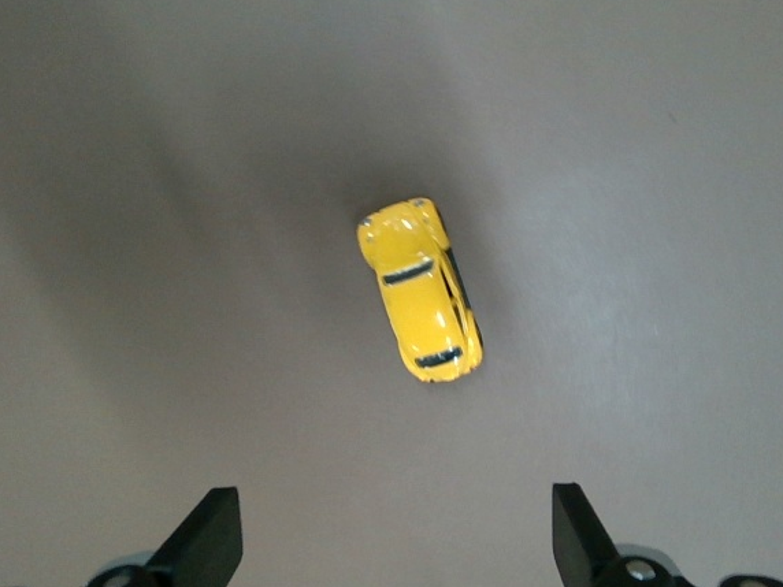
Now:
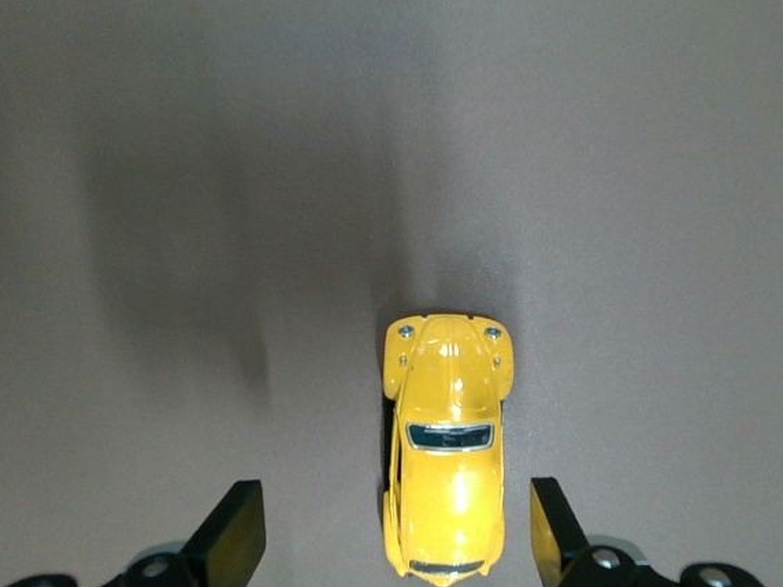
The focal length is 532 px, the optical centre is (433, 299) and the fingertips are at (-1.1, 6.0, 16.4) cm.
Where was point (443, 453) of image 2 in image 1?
[407, 284]
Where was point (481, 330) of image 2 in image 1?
[412, 205]
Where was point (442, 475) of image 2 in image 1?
[411, 297]
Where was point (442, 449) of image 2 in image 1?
[405, 282]
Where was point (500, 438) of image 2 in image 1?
[444, 266]
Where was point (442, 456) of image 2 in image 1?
[407, 285]
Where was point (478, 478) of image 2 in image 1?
[433, 292]
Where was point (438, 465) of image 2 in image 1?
[406, 292]
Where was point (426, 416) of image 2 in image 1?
[391, 267]
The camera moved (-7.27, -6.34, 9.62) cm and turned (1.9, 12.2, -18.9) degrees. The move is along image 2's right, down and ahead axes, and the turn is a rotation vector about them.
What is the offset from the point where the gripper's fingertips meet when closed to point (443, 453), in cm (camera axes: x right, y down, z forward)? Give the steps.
Match in image 1: (407, 284)
Lens distortion: small
With the camera's turn undone = (407, 284) rotated by (-1.9, -12.2, 18.9) degrees = (296, 274)
Shift in y = 274 - 453 = -179 px
Pixels from centre = 274 - 299 = -25 px
Depth = (focal length · move down - pixels from centre · move ahead) / shift = (532 · (-6.34) - (-25) · 9.62) / (-179) = (-3372.88 - (-240.5)) / (-179) = -3132.38 / (-179) = 17.5 cm
Right of the camera = (x - centre x) · depth / focal length = (443 - 433) · 17.5 / 532 = 0.3 cm
Down from the camera = (y - centre y) · depth / focal length = (453 - 299) · 17.5 / 532 = 5.1 cm
Offset = (right, down, depth) - fingertips = (0.3, 5.1, 17.5) - (-1.1, 6.0, 16.4) = (1.4, -0.9, 1.1) cm
Between the fingers? maybe
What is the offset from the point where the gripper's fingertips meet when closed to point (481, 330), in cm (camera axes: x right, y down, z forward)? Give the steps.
Match in image 1: (412, 205)
Lens distortion: small
With the camera's turn undone = (412, 205) rotated by (-1.9, -12.2, 18.9) degrees = (328, 200)
Shift in x = 328 - 481 = -153 px
Pixels from centre = 328 - 433 = -105 px
Depth = (focal length · move right - pixels from centre · move ahead) / shift = (532 · (-7.27) - (-105) · 9.62) / (-153) = (-3867.64 - (-1010.1)) / (-153) = -2857.54 / (-153) = 18.7 cm
Right of the camera = (x - centre x) · depth / focal length = (481 - 433) · 18.7 / 532 = 1.7 cm
Down from the camera = (y - centre y) · depth / focal length = (330 - 299) · 18.7 / 532 = 1.1 cm
Offset = (right, down, depth) - fingertips = (1.7, 1.1, 18.7) - (-1.1, 6.0, 16.4) = (2.8, -4.9, 2.3) cm
Between the fingers? no
